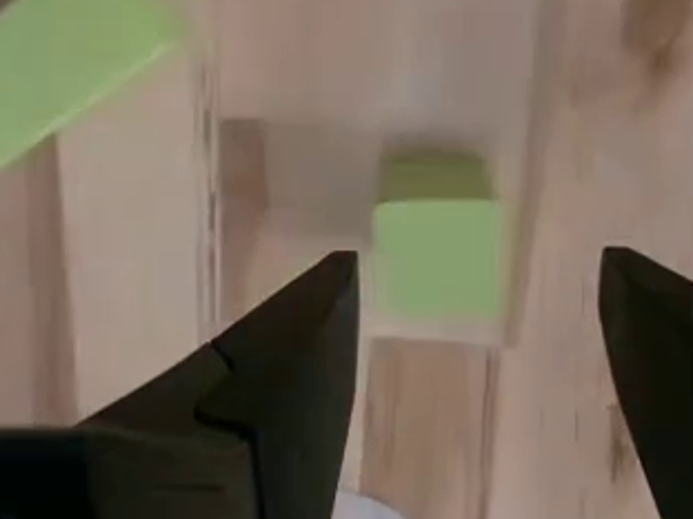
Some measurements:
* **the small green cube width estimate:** 30 millimeters
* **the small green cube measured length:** 42 millimeters
